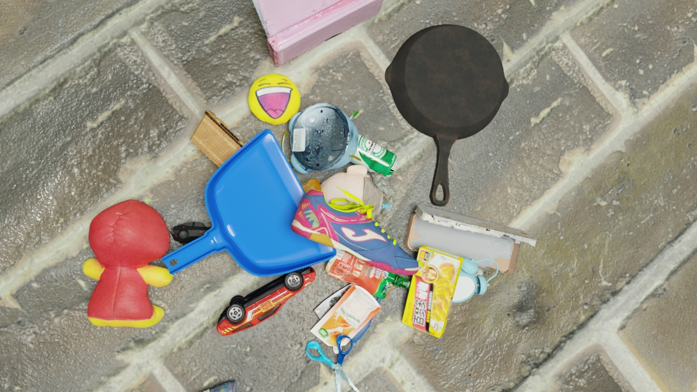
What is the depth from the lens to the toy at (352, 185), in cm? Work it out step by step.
Edges: (308, 179), (392, 206)
Physical span across the line of sight ≈ 15.7 cm
Apparent span = sqrt((392 - 308)^2 + (206 - 179)^2) = 88 px
Focal length ≈ 500 px
Distance = focal length * physical span / apparent span = 500 * 15.7 / 88 = 89.2 cm
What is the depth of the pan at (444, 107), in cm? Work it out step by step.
Edges: (394, 55), (448, 200)
Physical span across the line of sight ≈ 29.2 cm
Apparent span = sqrt((448 - 394)^2 + (200 - 55)^2) = 155 px
Distance = focal length * physical span / apparent span = 500 * 29.2 / 155 = 94.2 cm
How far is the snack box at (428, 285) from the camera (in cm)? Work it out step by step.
Edges: (442, 251), (422, 331)
Physical span across the line of sight ≈ 14.7 cm
Apparent span = sqrt((442 - 422)^2 + (331 - 251)^2) = 82 px
Distance = focal length * physical span / apparent span = 500 * 14.7 / 82 = 89.6 cm
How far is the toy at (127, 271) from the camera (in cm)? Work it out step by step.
Edges: (130, 199), (131, 327)
Physical span across the line of sight ≈ 21.5 cm
Apparent span = sqrt((131 - 130)^2 + (327 - 199)^2) = 128 px
Distance = focal length * physical span / apparent span = 500 * 21.5 / 128 = 84.0 cm
